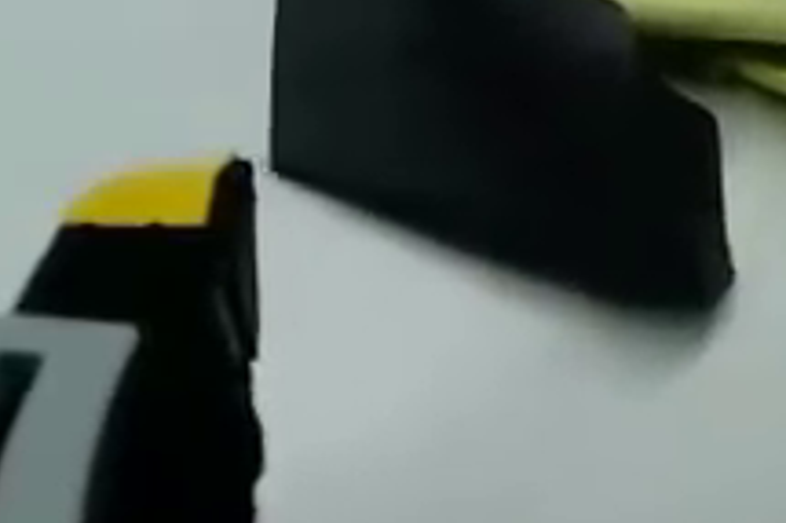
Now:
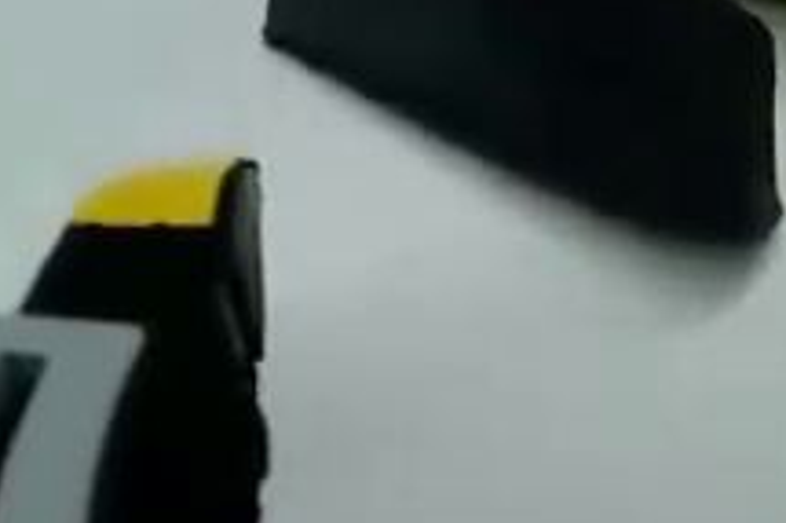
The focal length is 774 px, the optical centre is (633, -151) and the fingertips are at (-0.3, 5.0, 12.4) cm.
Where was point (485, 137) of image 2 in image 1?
[462, 231]
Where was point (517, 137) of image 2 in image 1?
[489, 228]
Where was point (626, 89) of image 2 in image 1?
[584, 185]
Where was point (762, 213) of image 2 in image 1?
[716, 280]
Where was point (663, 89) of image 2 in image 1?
[616, 182]
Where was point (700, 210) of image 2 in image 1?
[658, 282]
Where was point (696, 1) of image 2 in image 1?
[638, 95]
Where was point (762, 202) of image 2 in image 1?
[715, 270]
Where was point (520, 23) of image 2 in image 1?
[485, 134]
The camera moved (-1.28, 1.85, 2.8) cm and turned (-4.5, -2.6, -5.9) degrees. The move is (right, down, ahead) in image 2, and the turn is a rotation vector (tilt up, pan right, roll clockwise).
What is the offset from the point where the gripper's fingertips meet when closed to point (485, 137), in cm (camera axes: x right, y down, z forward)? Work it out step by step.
In image 1: (462, 231)
Lens distortion: too large to triangulate
Depth by eye ~ 18.0 cm
Right of the camera ~ -3.7 cm
Down from the camera ~ 7.1 cm
From the fingertips = (right, down, depth) - fingertips = (-3.7, 7.1, 18.0) - (-0.3, 5.0, 12.4) = (-3.4, 2.1, 5.6) cm
Would closing now pinch that exact spot? no
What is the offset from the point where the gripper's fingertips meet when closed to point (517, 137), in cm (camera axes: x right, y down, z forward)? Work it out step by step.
In image 1: (489, 228)
Lens distortion: too large to triangulate
Depth by eye ~ 17.9 cm
Right of the camera ~ -2.9 cm
Down from the camera ~ 7.0 cm
From the fingertips = (right, down, depth) - fingertips = (-2.9, 7.0, 17.9) - (-0.3, 5.0, 12.4) = (-2.6, 2.0, 5.5) cm
Would closing now pinch that exact spot? no
